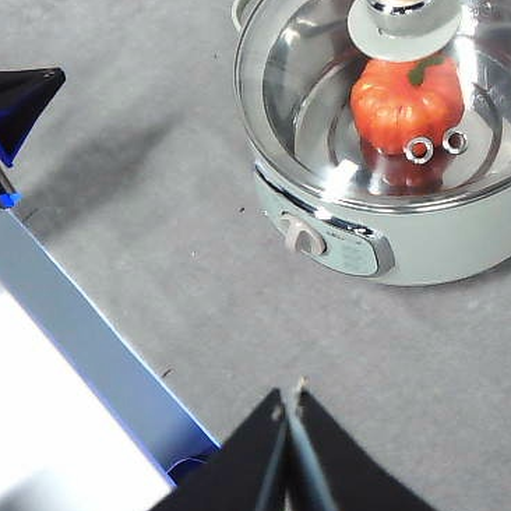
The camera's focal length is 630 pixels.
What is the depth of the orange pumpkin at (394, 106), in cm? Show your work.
Actual size ≈ 7.7 cm
Opposite edges: (352, 110), (462, 100)
Size in pixels = √((462 - 352)² + (110 - 100)²) = 110 px
Distance from the camera = focal length · actual size / size in pixels = 630 · 7.7 / 110 = 44.1 cm
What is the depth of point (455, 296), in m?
0.490
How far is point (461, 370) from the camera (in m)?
0.467
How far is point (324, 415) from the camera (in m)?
0.115
